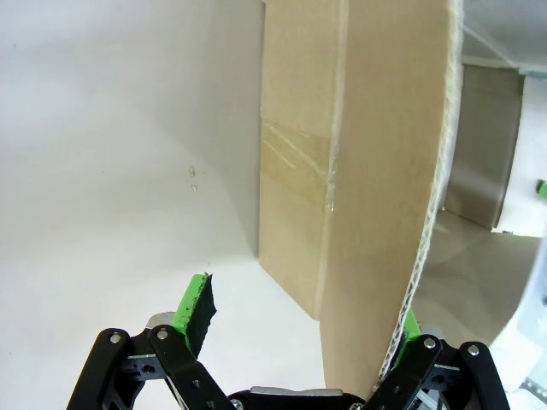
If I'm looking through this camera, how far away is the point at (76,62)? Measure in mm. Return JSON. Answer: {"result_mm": 173}
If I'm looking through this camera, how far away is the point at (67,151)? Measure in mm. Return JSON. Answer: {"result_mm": 192}
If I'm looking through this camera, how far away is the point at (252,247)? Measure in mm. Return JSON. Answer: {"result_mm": 306}
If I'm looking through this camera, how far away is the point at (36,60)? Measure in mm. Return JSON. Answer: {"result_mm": 155}
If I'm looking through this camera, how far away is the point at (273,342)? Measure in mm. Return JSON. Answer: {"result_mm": 372}
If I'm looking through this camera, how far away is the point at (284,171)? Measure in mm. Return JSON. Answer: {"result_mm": 233}
